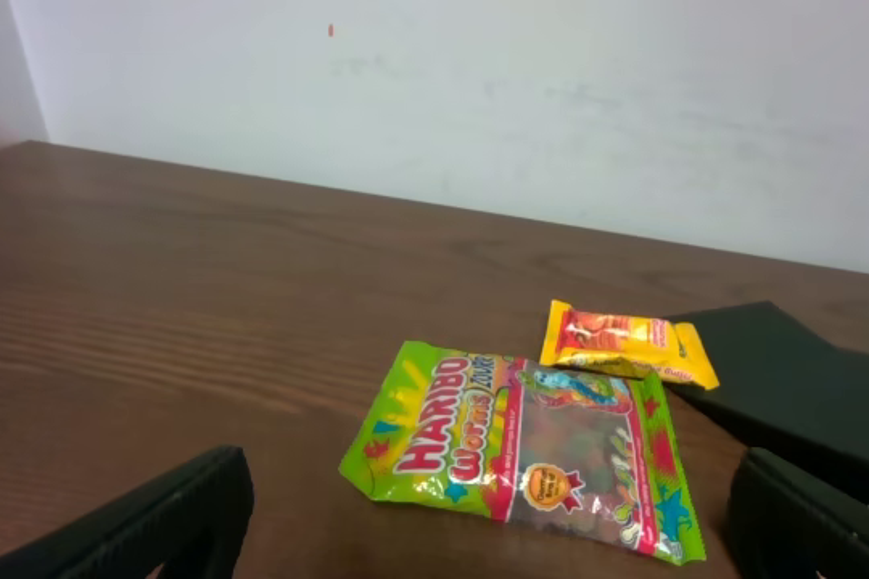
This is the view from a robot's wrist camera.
Left or right of the gripper: the small orange-yellow packet?
Answer: Right
Tell me whether the jaws would still fall short of the small orange-yellow packet once pushed 20 cm along their axis. Yes or no?
Answer: Yes
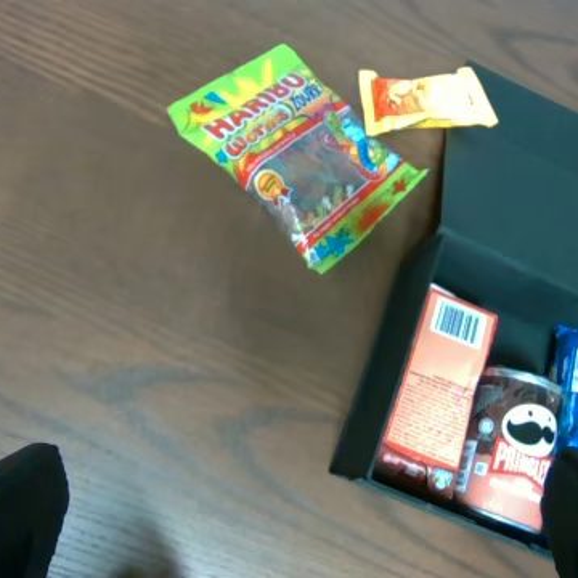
Left or right of the gripper: the box near column 533, row 251?
Answer: Right
Tell me whether the jaws would still fall short of the box near column 533, row 251 once pushed 60 cm along their axis. Yes or no?
Answer: No
